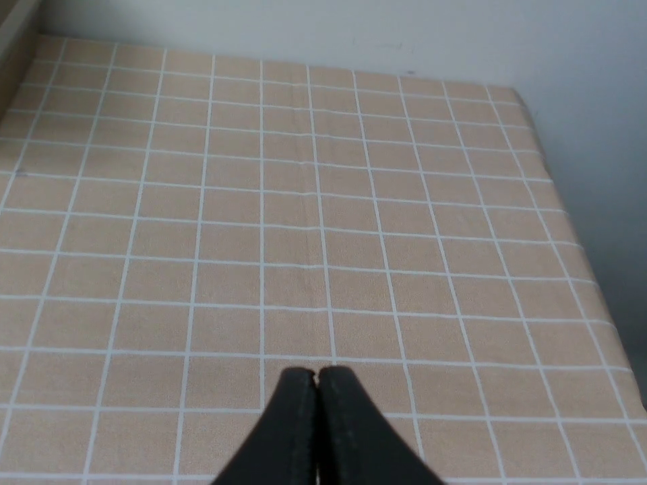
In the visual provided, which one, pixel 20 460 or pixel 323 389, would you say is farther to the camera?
pixel 20 460

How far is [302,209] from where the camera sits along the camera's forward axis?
1.606ft

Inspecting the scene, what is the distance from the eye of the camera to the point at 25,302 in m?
0.388

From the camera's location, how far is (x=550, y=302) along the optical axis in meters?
0.467

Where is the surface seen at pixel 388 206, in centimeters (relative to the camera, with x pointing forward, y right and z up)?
(50.9, 5.4, 3.0)

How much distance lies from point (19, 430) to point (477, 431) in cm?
26.9

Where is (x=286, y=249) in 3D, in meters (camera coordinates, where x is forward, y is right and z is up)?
(0.458, -0.028, -0.005)

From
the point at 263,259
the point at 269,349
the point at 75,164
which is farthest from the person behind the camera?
the point at 75,164

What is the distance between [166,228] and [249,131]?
0.139 m

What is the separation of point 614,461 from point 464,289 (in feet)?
0.477

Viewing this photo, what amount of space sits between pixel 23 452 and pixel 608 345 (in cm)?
38.8

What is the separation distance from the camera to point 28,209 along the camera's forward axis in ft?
1.449

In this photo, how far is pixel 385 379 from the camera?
396 millimetres

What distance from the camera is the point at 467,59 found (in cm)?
64.2

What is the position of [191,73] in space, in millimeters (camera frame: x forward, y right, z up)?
(592, -128, 164)

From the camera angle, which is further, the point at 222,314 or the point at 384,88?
the point at 384,88

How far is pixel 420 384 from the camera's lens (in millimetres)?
398

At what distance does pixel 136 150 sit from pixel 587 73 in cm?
46.6

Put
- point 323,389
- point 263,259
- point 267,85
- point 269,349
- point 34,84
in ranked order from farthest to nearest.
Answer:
point 267,85
point 34,84
point 263,259
point 269,349
point 323,389

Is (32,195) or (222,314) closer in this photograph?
(222,314)

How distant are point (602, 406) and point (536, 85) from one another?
0.378 m

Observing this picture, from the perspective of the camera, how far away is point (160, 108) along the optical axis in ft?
1.796

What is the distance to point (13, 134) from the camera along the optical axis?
0.492m
